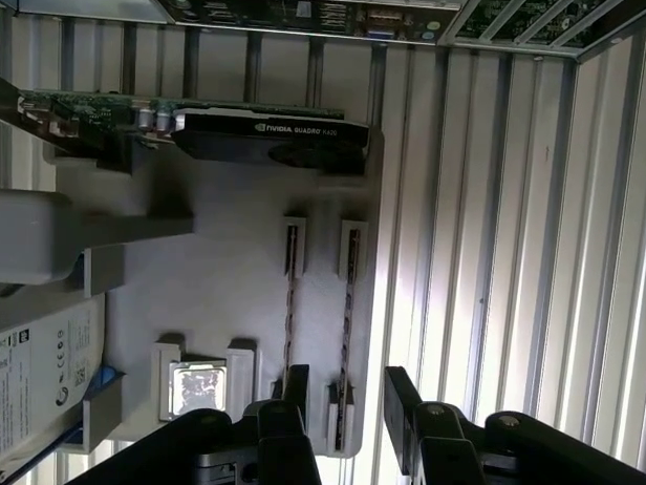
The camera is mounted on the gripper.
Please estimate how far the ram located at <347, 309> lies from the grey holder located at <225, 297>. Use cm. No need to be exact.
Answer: 8 centimetres
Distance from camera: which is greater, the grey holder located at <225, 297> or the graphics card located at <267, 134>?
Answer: the grey holder
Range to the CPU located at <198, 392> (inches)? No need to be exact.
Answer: 10 inches
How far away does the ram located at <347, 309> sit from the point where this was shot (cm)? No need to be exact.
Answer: 26 centimetres
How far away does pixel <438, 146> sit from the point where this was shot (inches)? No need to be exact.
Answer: 10 inches
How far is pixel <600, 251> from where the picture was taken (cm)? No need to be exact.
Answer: 27 centimetres
